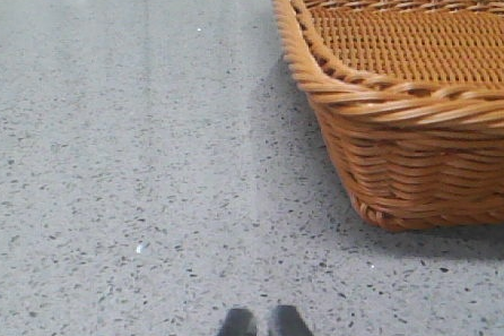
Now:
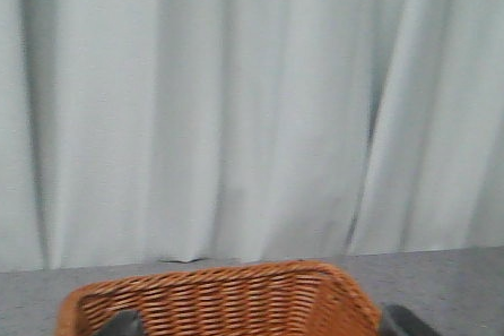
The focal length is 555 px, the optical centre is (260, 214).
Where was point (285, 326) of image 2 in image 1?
[487, 5]
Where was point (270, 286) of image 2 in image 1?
out of view
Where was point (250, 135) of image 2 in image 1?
out of view
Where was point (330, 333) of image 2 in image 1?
out of view
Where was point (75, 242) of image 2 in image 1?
out of view
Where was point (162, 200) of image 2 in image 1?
out of view
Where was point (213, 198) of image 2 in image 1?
out of view
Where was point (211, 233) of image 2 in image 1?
out of view
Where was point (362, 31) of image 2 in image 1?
out of view
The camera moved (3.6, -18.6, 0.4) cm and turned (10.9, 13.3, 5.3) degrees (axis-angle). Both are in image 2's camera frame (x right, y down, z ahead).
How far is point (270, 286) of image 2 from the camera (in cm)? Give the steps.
In image 1: out of view, so can't triangulate
Depth by eye ≈ 49.2 cm
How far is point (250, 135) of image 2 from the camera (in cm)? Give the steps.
In image 1: out of view, so can't triangulate
Depth by eye ≈ 60.9 cm
